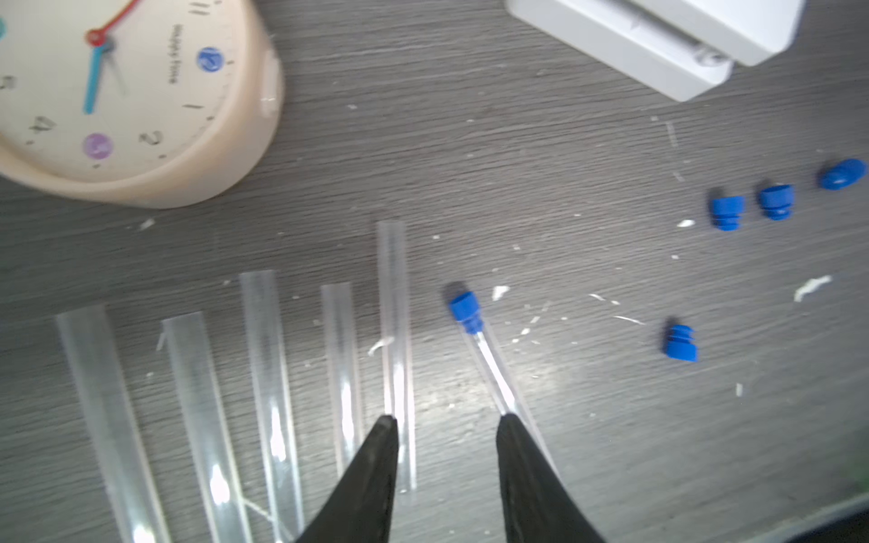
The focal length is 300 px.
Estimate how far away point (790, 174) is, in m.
0.223
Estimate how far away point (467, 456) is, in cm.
18.3
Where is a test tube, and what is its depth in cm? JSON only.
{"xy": [83, 325], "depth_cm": 15.2}
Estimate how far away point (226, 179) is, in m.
0.152
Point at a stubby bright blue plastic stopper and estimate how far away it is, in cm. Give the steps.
Location: (776, 197)
Endpoints: (775, 186), (778, 220)
Span in the image = √((778 − 775)² + (220 − 186)²) = 34 px
Real span ≈ 2.3 cm
Depth = focal length × real span ÷ span in the image = 300 × 2.3 ÷ 34 = 20.3 cm
